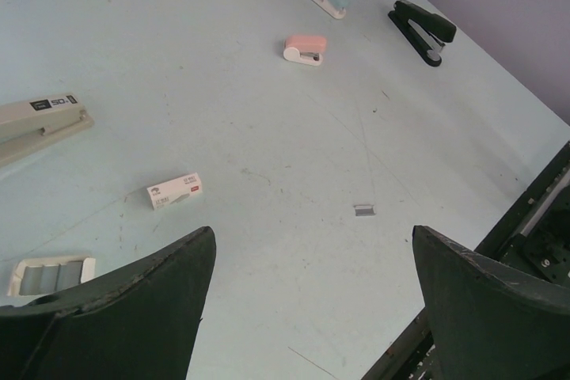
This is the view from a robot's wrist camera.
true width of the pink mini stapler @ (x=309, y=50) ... 4.0 centimeters
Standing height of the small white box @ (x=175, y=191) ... 3.0 centimeters
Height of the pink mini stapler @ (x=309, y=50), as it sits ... 3.9 centimeters
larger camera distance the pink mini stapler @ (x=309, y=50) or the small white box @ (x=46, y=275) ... the pink mini stapler
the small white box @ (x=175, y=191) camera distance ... 36.2 centimeters
